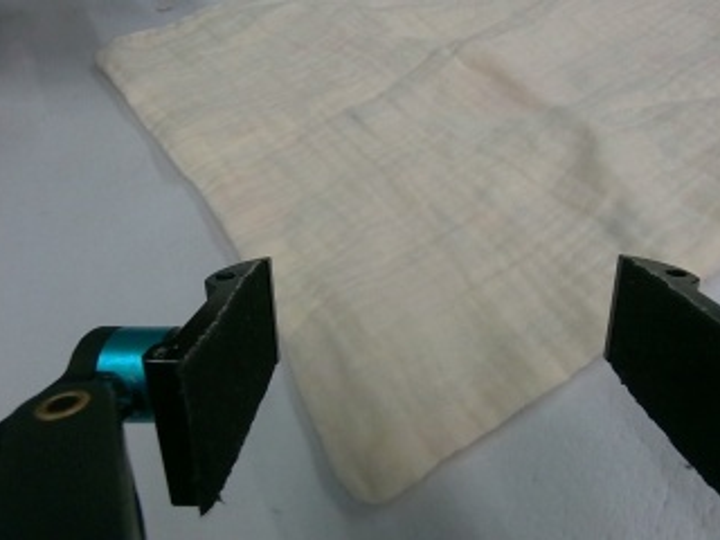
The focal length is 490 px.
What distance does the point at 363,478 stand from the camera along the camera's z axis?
0.132m

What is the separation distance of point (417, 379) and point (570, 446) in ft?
0.149

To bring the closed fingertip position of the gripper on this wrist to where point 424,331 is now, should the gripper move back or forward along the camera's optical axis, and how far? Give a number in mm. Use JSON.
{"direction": "forward", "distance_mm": 42}

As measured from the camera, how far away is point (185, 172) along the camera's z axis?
21.7 cm

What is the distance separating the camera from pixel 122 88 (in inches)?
10.44

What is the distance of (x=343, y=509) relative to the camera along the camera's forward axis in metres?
0.128

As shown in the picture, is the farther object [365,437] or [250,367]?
[365,437]

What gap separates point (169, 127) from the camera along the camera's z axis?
23.8 cm

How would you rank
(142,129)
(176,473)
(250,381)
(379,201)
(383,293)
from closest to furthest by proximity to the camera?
1. (176,473)
2. (250,381)
3. (383,293)
4. (379,201)
5. (142,129)

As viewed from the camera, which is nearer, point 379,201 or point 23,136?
point 379,201

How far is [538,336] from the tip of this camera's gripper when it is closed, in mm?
53

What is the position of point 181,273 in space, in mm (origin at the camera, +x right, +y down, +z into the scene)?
(-66, 1, 185)

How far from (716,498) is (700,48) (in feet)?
0.642

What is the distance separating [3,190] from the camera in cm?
23.2

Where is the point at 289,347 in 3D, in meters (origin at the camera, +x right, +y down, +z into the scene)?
(-0.022, 0.025, 0.159)

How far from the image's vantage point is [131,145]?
23.5 centimetres

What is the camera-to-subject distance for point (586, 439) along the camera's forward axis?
127 mm

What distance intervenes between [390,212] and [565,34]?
137 mm

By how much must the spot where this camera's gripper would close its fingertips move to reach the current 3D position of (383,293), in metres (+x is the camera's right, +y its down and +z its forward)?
(-0.008, 0.002, 0.052)

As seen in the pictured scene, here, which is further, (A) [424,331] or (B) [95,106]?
(B) [95,106]

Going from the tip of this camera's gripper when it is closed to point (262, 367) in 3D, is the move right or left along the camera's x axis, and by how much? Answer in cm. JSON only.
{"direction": "left", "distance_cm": 3.5}

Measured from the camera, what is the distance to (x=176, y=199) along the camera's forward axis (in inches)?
8.21

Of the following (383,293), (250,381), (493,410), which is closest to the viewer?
(250,381)

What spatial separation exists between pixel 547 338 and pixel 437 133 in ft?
0.334

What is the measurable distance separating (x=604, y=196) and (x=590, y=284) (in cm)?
3.9

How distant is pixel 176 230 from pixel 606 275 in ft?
0.523

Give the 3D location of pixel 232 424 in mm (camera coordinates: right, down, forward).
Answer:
(-20, 25, 81)
